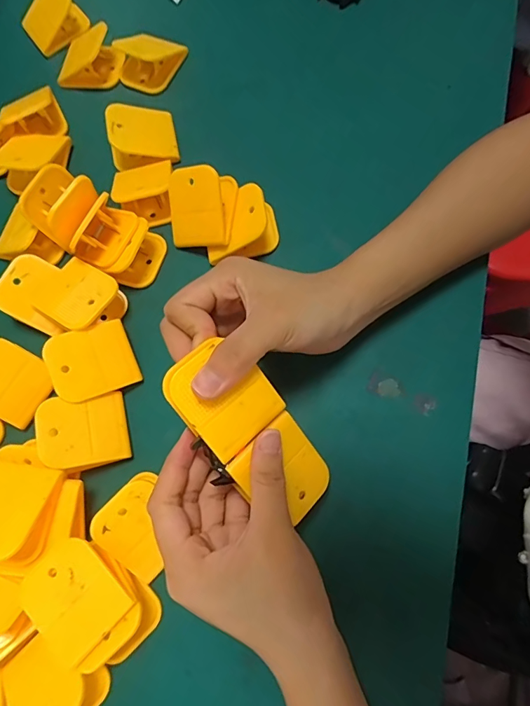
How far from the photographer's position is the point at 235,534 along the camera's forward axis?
0.800 ft

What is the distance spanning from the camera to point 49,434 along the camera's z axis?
26.7cm

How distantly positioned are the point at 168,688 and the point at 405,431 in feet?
0.705

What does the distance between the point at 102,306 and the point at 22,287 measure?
2.52 inches

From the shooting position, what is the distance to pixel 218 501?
0.818 ft

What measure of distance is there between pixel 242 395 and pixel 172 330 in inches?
2.31

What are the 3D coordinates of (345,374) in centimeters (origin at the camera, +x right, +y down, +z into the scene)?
(5.6, 1.5, 29.5)

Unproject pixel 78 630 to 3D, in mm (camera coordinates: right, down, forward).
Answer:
(-104, 155, 235)

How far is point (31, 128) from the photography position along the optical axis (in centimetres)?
37.2

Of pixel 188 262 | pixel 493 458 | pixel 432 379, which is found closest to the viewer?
pixel 432 379

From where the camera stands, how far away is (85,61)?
0.371 m

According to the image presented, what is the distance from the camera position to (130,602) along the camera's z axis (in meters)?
0.240

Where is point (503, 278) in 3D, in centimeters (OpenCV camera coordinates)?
(33.7, -10.6, 59.6)

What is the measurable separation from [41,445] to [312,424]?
0.573 feet

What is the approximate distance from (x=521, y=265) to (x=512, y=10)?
302mm

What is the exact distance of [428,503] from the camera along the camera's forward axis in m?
0.268

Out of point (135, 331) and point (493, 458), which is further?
point (493, 458)

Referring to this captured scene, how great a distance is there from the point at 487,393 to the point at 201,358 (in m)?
0.313

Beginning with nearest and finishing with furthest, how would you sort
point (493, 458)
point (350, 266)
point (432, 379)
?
point (350, 266) → point (432, 379) → point (493, 458)

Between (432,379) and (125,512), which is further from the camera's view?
(432,379)

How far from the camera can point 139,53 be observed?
354 mm

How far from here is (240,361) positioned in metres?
0.209

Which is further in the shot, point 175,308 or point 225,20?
point 225,20
